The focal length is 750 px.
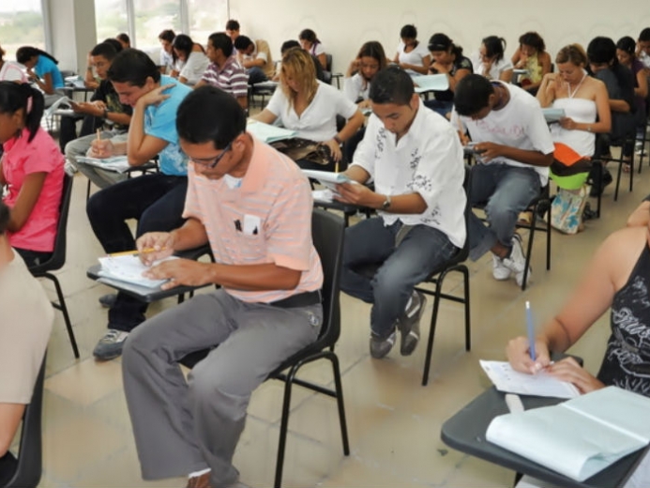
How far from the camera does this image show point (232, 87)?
5.99m

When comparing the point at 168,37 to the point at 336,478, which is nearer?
the point at 336,478

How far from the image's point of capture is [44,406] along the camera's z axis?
271 centimetres

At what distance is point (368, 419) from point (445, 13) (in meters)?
7.75

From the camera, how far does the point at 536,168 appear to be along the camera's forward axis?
3.81 m

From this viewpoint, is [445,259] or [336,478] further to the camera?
[445,259]

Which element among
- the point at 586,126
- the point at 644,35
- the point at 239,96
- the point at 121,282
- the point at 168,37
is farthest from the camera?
the point at 168,37

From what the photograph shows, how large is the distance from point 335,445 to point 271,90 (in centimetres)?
710

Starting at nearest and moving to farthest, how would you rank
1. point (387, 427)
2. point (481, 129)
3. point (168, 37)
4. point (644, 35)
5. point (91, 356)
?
point (387, 427), point (91, 356), point (481, 129), point (644, 35), point (168, 37)

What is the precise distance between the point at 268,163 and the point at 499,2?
771 cm

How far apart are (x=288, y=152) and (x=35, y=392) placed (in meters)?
2.61

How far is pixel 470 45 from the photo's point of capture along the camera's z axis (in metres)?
9.29

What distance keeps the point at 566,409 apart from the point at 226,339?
1081 mm

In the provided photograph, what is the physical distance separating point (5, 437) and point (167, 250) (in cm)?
91

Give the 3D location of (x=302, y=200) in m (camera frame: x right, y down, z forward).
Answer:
(-0.06, -0.12, 2.08)

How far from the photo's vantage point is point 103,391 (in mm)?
2826

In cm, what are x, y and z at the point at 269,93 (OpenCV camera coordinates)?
(-71, -192, 953)

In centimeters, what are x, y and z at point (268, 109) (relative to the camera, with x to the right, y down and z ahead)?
(-34, -81, 450)

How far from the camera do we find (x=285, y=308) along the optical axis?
7.10ft

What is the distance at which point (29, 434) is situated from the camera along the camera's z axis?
5.06 feet

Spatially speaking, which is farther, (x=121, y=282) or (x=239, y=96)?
(x=239, y=96)

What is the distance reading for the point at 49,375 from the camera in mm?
2940

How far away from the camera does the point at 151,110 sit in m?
3.35
